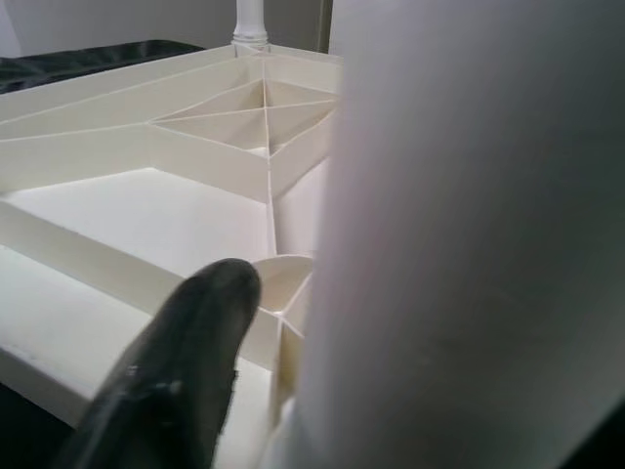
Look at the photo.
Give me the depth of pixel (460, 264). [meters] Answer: About 0.067 m from the camera.
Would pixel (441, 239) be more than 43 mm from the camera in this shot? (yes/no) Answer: Yes.
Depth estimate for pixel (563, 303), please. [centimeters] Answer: 6.5 cm from the camera.
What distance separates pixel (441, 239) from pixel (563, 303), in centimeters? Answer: The distance is about 2.2 cm.
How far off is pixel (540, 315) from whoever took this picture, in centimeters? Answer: That's 6.6 cm.
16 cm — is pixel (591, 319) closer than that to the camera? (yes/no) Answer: Yes.
